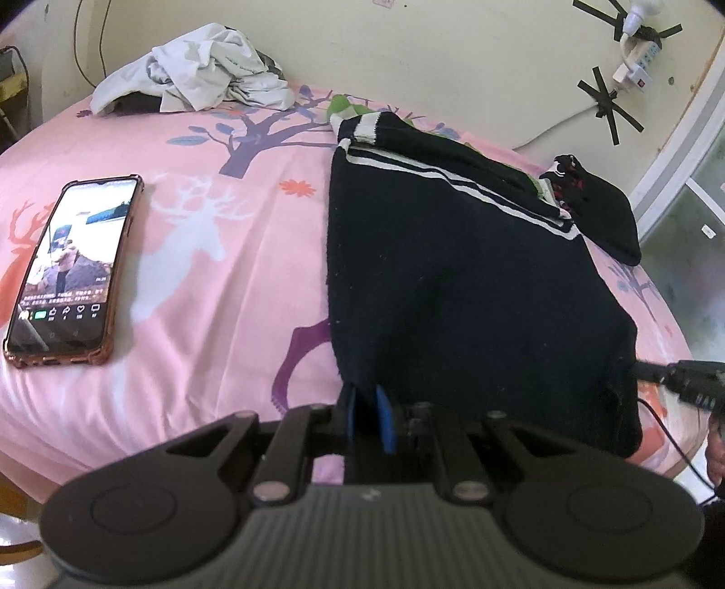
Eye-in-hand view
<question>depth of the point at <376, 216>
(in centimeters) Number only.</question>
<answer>27.3</answer>
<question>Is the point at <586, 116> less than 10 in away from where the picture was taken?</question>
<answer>no</answer>
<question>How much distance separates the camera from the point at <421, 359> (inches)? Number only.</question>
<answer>7.6</answer>
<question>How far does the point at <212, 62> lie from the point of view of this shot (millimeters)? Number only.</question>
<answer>327</answer>
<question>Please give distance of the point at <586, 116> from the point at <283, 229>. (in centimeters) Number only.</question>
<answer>71.0</answer>
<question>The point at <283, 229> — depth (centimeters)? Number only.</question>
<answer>24.0</answer>
